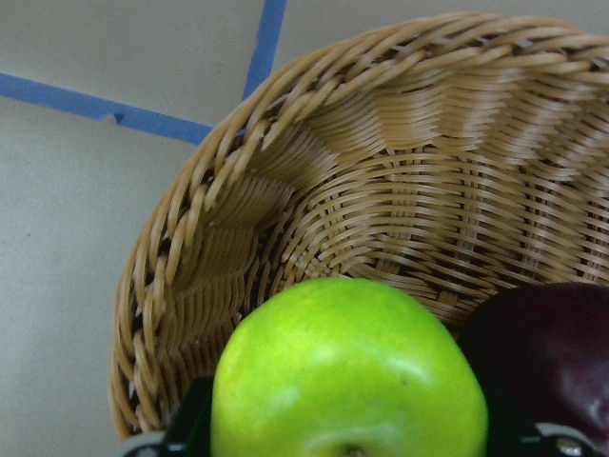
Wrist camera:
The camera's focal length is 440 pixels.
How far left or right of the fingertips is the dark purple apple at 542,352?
right: 70 mm
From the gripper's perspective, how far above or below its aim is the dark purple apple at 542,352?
up: 15 mm
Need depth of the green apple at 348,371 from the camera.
about 113 mm
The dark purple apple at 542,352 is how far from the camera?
about 153 mm
